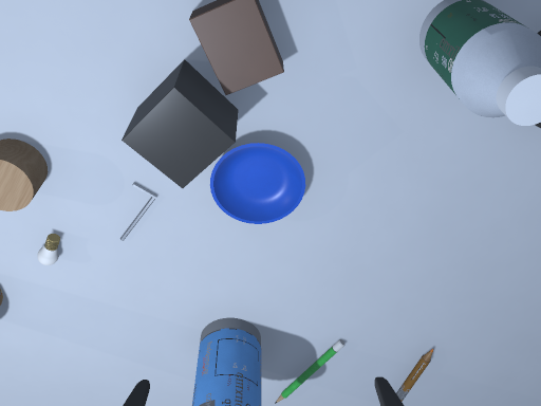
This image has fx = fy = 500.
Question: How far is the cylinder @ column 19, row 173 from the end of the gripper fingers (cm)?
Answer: around 33.2 cm

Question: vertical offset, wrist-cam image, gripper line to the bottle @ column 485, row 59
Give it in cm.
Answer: up 7.9 cm

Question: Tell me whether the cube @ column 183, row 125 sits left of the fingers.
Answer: yes

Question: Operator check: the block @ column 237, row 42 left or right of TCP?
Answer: left

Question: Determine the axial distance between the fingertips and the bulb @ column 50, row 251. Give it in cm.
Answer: around 31.0 cm

